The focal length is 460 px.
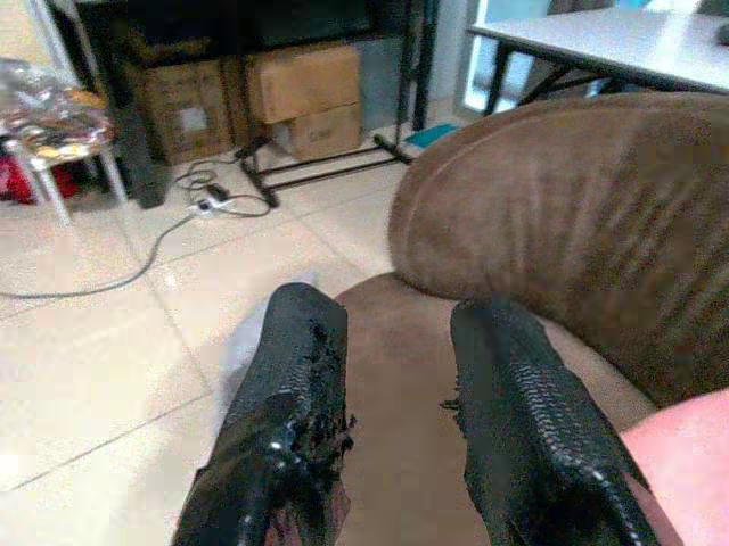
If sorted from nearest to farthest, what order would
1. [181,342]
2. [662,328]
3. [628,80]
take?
[662,328], [628,80], [181,342]

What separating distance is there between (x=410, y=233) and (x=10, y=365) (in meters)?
1.066

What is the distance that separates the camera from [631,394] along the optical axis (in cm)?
65.9

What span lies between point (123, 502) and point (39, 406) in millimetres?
350

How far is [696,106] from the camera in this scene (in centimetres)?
63.1

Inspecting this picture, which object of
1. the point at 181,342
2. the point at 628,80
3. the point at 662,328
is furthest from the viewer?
the point at 181,342

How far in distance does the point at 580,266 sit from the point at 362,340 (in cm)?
35.0

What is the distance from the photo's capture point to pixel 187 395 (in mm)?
1067

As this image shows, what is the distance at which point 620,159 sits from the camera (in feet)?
2.154

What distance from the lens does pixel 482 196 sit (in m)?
0.713

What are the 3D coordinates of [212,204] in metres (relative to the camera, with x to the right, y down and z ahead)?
(-0.550, -0.229, 1.631)

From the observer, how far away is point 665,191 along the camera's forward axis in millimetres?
618

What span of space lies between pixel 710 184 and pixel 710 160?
0.033 meters

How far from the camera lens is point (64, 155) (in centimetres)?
145.7

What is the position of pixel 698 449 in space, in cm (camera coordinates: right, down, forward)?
(28.0, 15.3, 39.0)

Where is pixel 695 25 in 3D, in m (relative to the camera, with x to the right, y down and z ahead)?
(0.763, -0.568, 1.077)

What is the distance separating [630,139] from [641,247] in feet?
0.512

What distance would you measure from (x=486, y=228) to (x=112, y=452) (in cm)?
88.0

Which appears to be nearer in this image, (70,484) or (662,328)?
(662,328)

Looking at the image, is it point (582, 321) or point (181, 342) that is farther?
point (181, 342)

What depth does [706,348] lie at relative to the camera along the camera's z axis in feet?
1.872

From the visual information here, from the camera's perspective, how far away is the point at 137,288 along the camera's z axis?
4.439 ft

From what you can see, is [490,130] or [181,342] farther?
[181,342]
